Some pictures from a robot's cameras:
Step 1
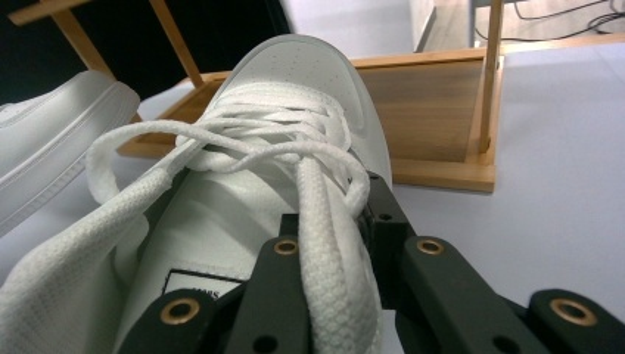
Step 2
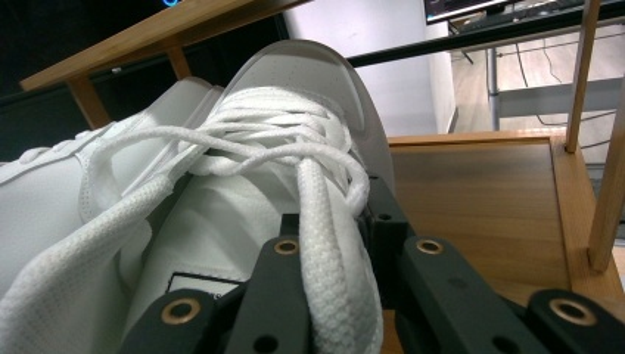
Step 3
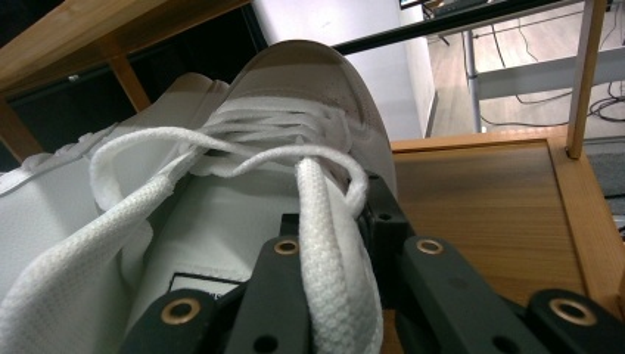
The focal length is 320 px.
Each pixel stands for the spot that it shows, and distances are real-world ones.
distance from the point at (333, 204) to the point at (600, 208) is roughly 0.196 m
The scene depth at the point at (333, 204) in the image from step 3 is 0.086 m.
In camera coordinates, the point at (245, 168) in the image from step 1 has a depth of 0.122 m.
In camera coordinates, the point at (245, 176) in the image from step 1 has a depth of 0.124 m.
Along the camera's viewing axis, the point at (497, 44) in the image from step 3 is 1.758 m out.
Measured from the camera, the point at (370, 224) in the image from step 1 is 0.082 m away.
